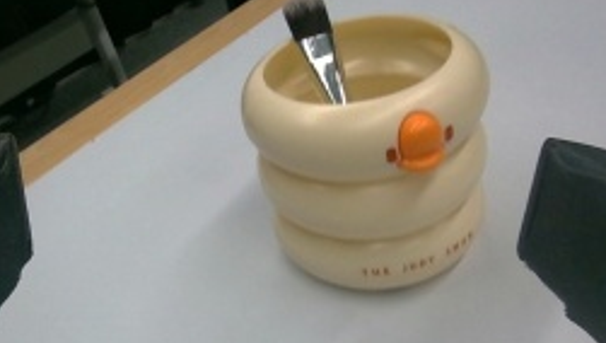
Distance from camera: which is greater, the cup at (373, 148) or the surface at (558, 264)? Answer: The cup at (373, 148)
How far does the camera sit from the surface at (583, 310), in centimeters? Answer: Around 8.4 cm
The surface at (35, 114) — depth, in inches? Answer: Around 79.3 in
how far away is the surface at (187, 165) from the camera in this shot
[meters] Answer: Around 0.364 m
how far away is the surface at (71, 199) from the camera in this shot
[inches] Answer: Around 14.1 in
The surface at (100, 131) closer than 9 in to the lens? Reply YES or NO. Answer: NO
